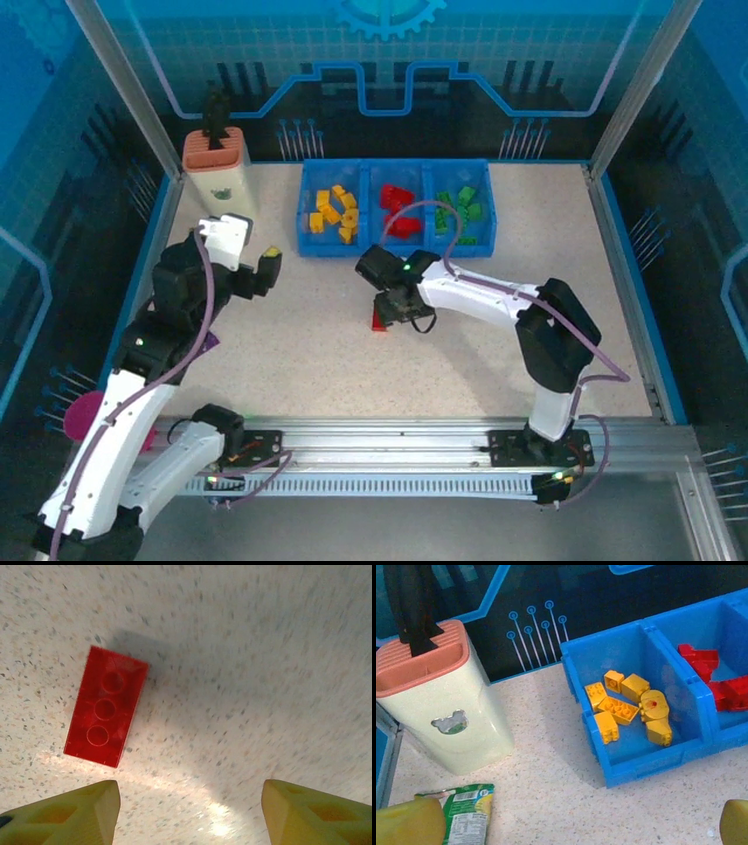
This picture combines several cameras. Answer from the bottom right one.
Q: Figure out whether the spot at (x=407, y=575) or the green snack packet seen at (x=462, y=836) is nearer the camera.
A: The spot at (x=407, y=575)
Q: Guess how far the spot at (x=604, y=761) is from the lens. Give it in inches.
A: Approximately 15.2in
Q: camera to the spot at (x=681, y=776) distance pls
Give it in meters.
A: Approximately 0.424m
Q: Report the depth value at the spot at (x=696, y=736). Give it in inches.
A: Approximately 15.8in
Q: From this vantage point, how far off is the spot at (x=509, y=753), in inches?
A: Approximately 20.5in
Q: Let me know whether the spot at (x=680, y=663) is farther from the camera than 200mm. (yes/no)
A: Yes
